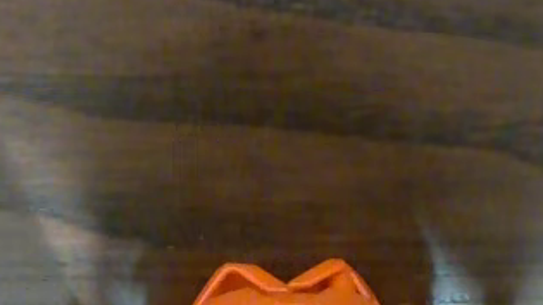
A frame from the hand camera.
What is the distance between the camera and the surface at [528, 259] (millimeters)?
85 mm

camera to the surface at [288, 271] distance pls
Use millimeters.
86 mm

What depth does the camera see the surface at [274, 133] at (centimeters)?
7.7 cm

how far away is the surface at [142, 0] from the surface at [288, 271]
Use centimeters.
4.4 cm

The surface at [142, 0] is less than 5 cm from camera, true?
no

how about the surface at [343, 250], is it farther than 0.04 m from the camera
yes

